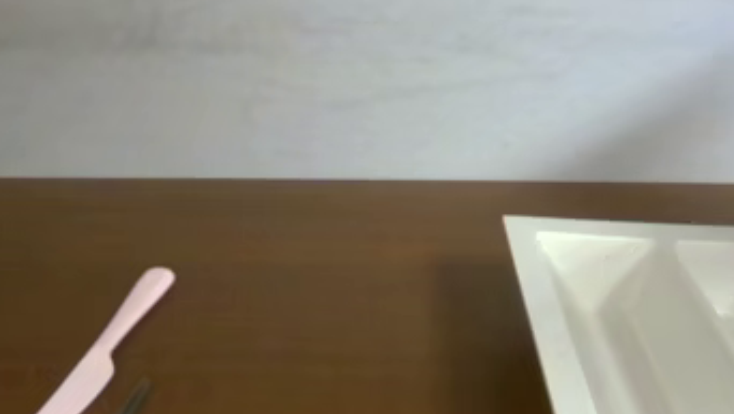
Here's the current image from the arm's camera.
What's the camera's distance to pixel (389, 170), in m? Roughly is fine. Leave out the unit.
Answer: 0.62
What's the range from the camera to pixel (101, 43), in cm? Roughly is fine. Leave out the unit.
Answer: 56
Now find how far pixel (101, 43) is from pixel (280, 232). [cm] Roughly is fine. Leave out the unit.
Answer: 22
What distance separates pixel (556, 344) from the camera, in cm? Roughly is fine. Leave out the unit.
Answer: 33
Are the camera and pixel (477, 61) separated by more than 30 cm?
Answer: Yes
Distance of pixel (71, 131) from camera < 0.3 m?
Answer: No
